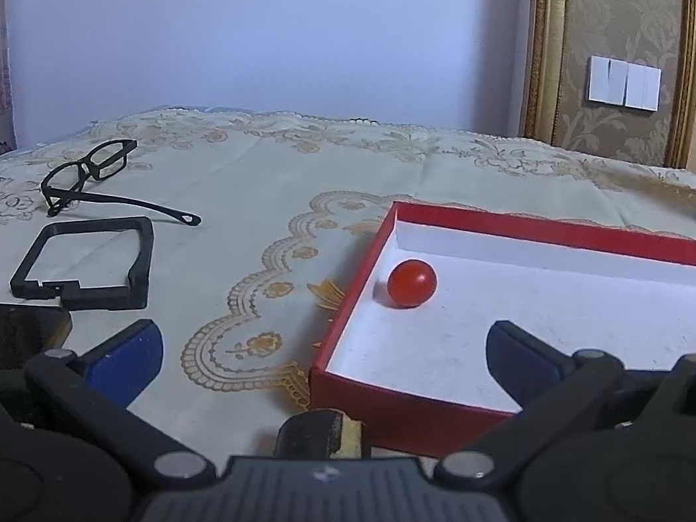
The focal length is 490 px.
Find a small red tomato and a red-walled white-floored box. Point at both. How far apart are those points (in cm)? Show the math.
Small red tomato: pixel (413, 282), depth: about 26.7 cm
Red-walled white-floored box: pixel (641, 297), depth: about 27.4 cm
Difference in the image plane: about 16.3 cm
Depth difference = 27.4 - 26.7 = 0.7 cm
Distance = sqrt(difference in the image plane^2 + depth difference^2) = sqrt(16.3^2 + 0.7^2) = 16.3 cm
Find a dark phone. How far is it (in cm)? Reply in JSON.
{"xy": [0, 336], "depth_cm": 20.8}
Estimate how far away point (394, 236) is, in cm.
33.4
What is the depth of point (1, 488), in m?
0.047
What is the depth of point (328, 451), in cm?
13.8
